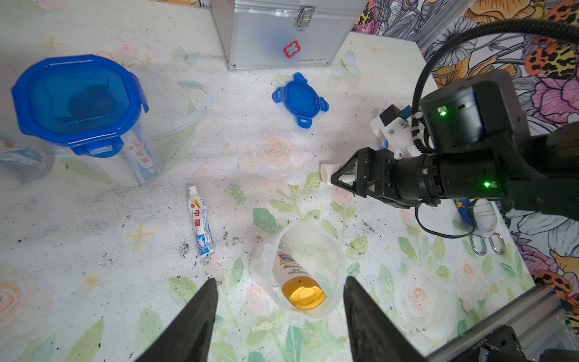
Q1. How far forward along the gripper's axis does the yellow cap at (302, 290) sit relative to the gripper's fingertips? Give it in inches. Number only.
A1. 2.6

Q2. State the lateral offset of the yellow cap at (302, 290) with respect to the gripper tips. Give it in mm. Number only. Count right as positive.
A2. 19

